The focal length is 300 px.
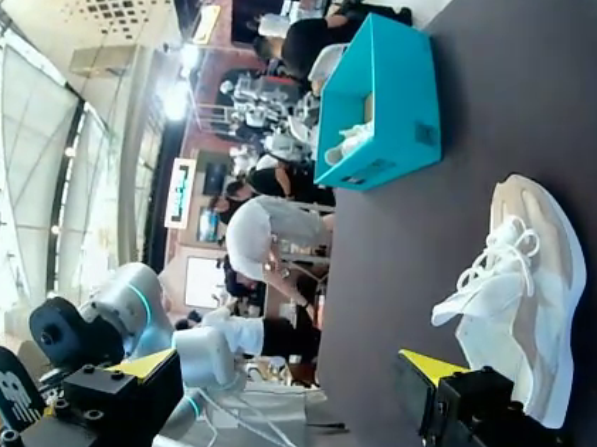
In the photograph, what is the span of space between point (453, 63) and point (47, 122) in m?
6.054

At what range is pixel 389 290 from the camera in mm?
616

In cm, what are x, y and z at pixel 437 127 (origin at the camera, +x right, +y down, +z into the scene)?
(25.2, -17.8, 48.2)

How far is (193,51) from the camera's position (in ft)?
18.203

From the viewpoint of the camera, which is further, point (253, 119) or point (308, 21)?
point (253, 119)

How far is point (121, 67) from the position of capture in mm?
4767

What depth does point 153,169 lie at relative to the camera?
6279mm

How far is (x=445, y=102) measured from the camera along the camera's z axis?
0.470 metres

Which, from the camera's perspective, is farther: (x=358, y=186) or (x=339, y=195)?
(x=339, y=195)

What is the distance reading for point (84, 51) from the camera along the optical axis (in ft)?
13.578

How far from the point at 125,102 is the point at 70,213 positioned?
2556 millimetres

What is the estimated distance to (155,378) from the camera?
0.078 metres

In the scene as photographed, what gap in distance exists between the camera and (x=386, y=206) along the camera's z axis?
679 millimetres

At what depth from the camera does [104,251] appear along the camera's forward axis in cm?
551.4

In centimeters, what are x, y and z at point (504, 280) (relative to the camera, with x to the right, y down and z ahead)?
(17.3, 4.4, 20.4)

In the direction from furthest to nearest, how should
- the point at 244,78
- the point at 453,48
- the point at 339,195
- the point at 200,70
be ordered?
the point at 200,70, the point at 244,78, the point at 339,195, the point at 453,48

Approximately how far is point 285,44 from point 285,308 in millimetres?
2277

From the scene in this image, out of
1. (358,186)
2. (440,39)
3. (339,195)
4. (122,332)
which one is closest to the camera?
(122,332)

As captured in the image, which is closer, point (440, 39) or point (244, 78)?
point (440, 39)

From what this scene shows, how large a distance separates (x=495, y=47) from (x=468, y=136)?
0.163m

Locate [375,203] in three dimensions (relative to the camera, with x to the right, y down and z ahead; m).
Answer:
(0.195, -0.052, 0.743)

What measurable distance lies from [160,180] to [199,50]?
3.123 meters

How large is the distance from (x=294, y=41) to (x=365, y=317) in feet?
5.446
